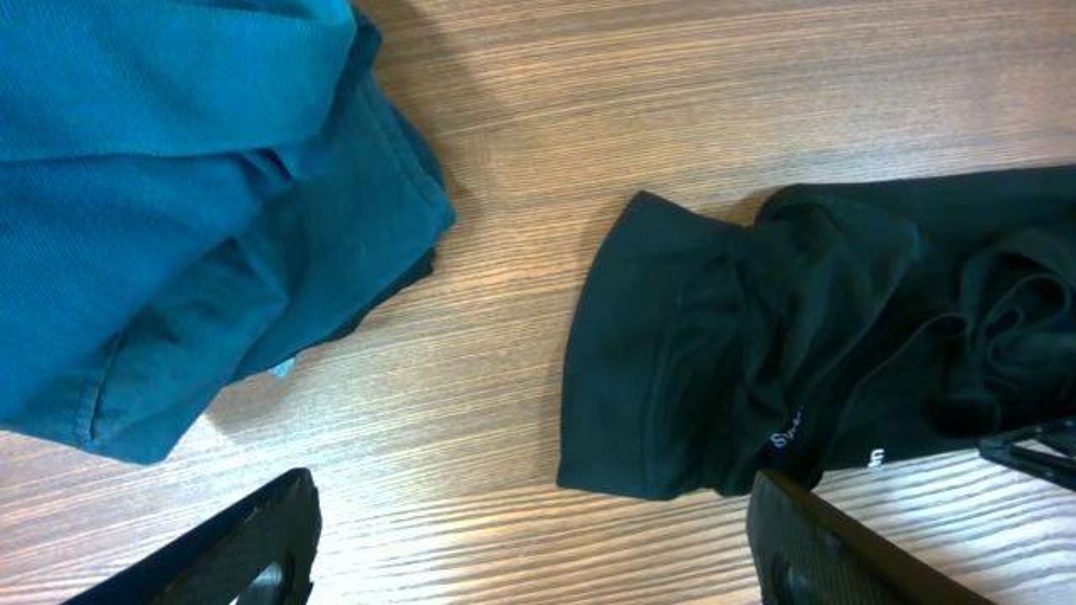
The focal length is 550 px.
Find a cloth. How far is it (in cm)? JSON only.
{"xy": [838, 336], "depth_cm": 31.6}
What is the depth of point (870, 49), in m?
0.355
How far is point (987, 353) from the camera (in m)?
0.347
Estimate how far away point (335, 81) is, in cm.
21.1
